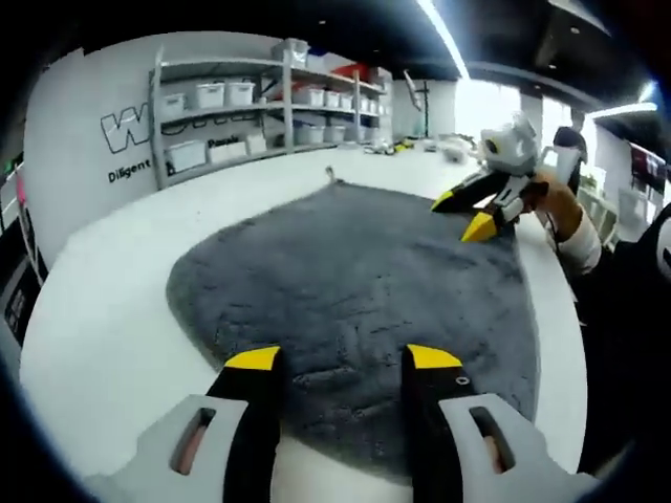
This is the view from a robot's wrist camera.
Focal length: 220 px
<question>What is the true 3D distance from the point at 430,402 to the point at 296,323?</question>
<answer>Approximately 9.3 cm.</answer>
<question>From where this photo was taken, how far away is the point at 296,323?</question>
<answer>Approximately 13.0 cm.</answer>
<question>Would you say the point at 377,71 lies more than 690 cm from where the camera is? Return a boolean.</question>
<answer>False</answer>
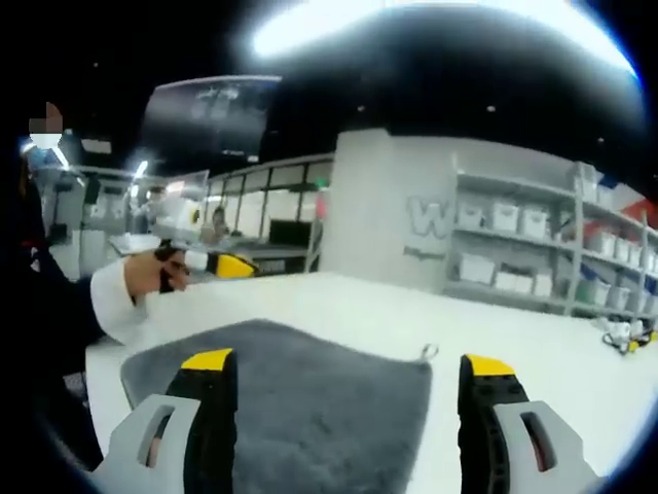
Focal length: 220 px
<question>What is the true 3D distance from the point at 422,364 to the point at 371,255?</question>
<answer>Approximately 265.1 cm.</answer>
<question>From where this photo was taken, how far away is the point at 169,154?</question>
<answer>Approximately 52.6 cm.</answer>
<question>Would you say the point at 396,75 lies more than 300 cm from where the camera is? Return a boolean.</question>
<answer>False</answer>
